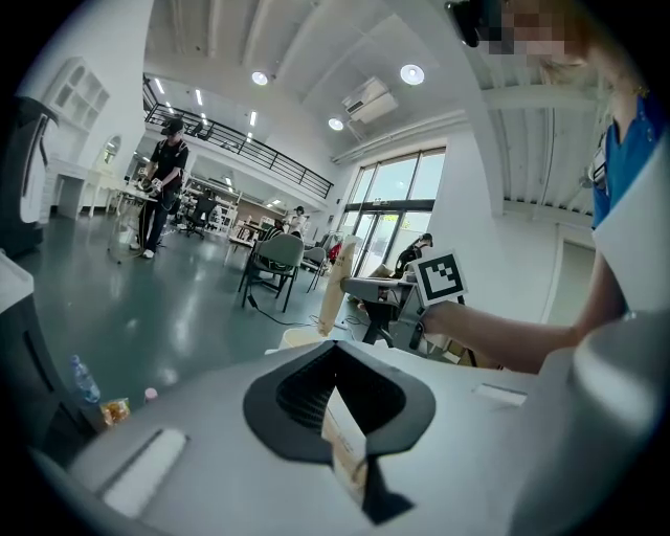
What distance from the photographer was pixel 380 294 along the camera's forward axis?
233 millimetres

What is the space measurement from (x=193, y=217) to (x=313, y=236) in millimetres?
4447

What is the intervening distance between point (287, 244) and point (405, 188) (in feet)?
13.10

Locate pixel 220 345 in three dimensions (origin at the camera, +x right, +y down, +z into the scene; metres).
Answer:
(-0.717, 0.527, 0.813)

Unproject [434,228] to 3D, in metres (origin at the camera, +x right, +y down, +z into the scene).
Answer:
(1.987, -0.677, 2.749)

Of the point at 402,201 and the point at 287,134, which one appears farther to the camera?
the point at 287,134

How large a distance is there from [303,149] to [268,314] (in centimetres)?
651.1

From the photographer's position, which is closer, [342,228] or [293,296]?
[293,296]

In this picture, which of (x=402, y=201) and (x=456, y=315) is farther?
(x=402, y=201)

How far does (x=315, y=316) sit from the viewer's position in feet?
5.92

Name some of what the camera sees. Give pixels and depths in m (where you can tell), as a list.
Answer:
- thin cream strip [344, 444]
- sleeved toothbrush [336, 276]: 0.277 m

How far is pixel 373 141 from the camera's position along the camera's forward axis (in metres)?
4.37

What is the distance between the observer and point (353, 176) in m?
5.60

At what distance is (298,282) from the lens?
10.038 feet

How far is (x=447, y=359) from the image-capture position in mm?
1918

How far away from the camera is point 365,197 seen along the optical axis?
16.574 feet

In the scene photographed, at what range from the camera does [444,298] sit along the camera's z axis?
180 millimetres

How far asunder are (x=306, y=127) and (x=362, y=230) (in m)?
4.85
